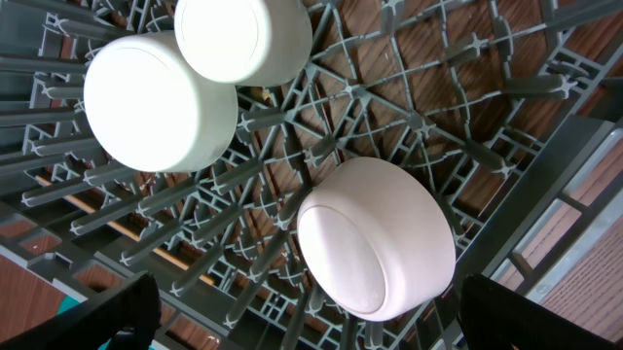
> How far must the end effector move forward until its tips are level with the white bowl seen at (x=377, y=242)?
79 millimeters
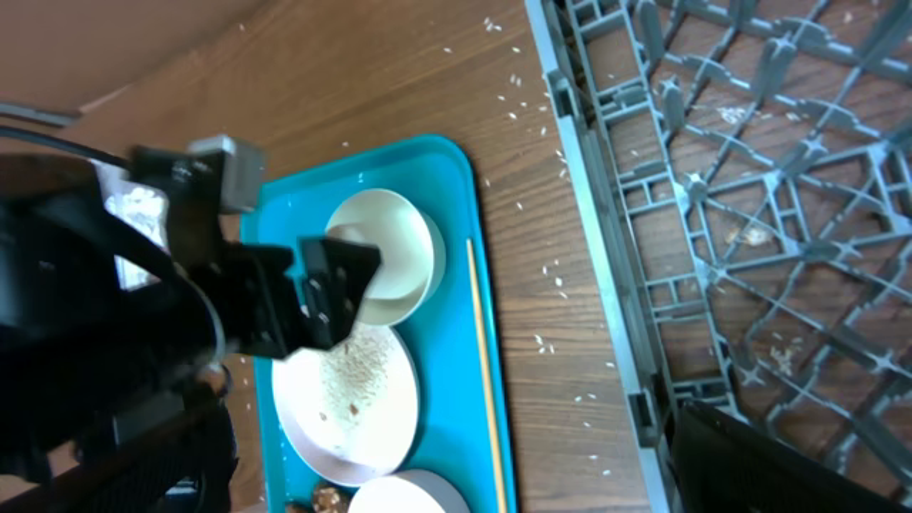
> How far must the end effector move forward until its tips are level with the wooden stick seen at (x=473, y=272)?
284 millimeters
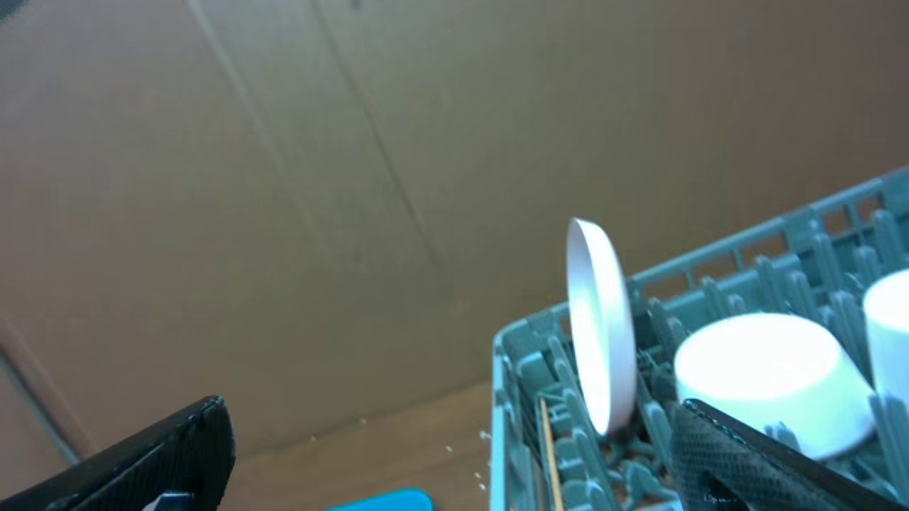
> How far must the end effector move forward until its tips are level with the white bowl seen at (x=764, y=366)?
161 millimeters
